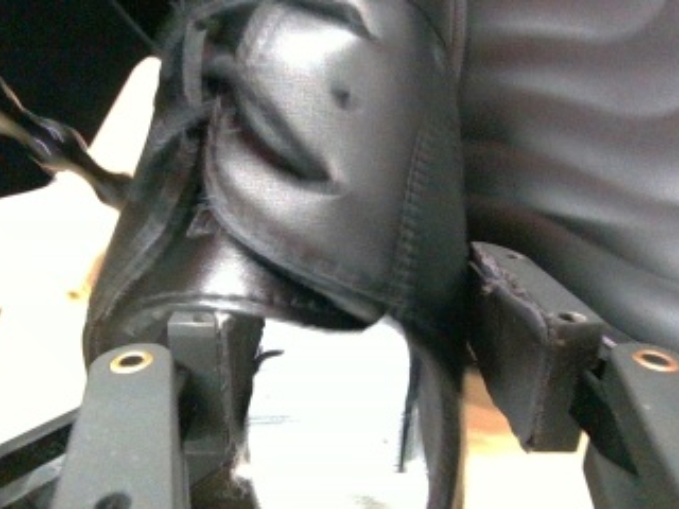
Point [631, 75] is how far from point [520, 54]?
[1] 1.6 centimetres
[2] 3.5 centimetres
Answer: [2]
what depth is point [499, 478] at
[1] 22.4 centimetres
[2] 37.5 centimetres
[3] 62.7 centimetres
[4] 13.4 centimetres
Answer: [1]
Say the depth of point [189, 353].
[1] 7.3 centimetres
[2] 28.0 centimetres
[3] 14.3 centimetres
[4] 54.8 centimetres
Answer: [1]
